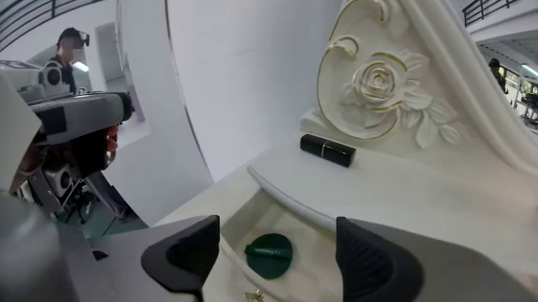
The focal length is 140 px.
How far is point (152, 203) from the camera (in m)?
0.770
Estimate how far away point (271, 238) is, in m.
0.167
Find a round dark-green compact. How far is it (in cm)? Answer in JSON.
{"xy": [269, 253], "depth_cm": 15.0}
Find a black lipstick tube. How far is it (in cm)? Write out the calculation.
Position in the image: (329, 150)
Edge pixels: (300, 142), (353, 158)
Span in pixels = √((353 - 300)² + (158 - 142)²) = 55 px
Physical span ≈ 7.4 cm
Distance from the camera = focal length × physical span / span in pixels = 140 × 7.4 / 55 = 18.8 cm
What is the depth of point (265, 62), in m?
0.308
